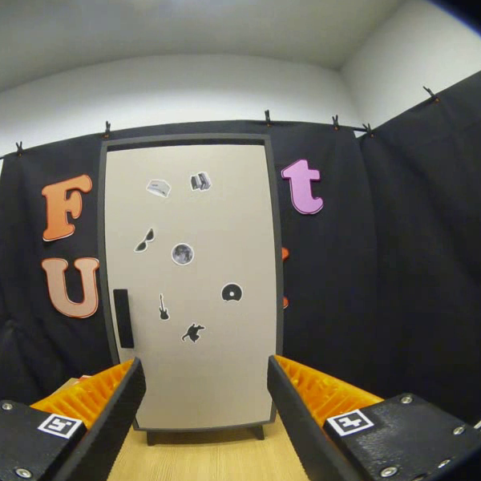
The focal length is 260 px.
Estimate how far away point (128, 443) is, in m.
0.535
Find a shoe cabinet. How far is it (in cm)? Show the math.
Pixel: (191, 282)
Opposite edges: (98, 284), (282, 281)
Size in pixels = √((282 − 98)² + (284 − 281)²) = 184 px
Physical size ≈ 36.9 cm
Distance = focal length × physical size / size in pixels = 260 × 36.9 / 184 = 52.1 cm
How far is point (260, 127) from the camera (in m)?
1.063
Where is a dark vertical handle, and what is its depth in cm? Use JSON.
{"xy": [123, 318], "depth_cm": 47.3}
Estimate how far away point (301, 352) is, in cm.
105.2
